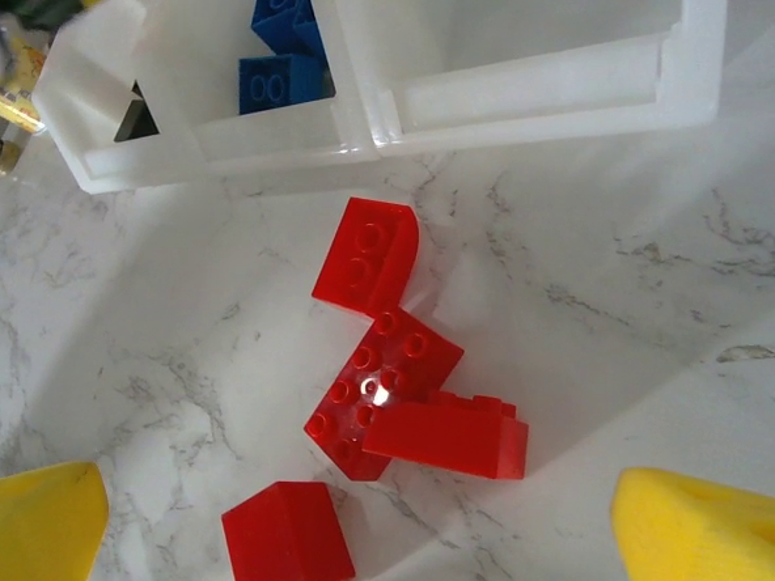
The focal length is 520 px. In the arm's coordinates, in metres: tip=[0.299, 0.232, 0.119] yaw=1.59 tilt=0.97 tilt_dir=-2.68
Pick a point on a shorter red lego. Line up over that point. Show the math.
Shorter red lego: pixel (477, 436)
Where the gripper would land: (523, 503)
Offset right in the picture ≈ -0.004 m
Offset up in the picture ≈ 0.019 m
Picture right, in the arm's axes = (cos(yaw), sin(yaw)) = (cos(1.59), sin(1.59)) = (-0.019, 1.000)
Picture up, in the arm's axes = (-sin(yaw), cos(yaw)) = (-1.000, -0.019)
Move = offset right · picture right + offset up · picture up = -0.004 · (-0.019, 1.000) + 0.019 · (-1.000, -0.019) = (-0.019, -0.004) m
Target = tip + move = (0.299, 0.232) + (-0.019, -0.004) = (0.280, 0.228) m
Length of the move = √((-0.019)² + (-0.004)²) = 0.019 m
Lined up to begin with (within 0.02 m)? 0.019 < 0.02, so yes
